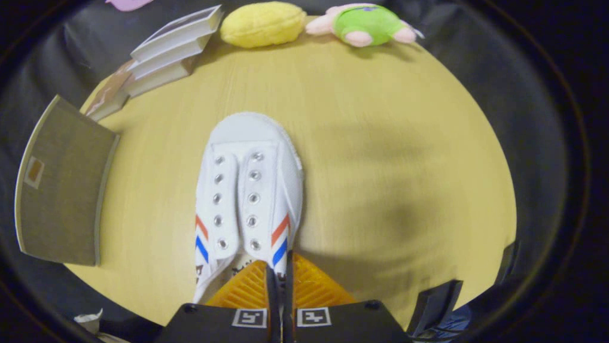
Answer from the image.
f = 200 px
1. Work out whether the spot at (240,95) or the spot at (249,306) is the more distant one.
Looks like the spot at (240,95).
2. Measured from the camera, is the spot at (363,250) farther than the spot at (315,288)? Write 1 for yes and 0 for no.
1
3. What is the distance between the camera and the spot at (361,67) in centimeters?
It's about 27.0 cm away.
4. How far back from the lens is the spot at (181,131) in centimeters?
It's about 23.8 cm away.
